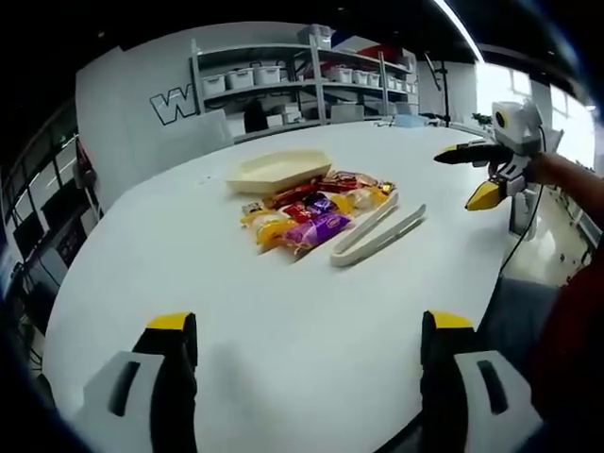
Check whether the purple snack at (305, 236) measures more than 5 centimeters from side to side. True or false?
false
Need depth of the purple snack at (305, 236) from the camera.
19.7 centimeters
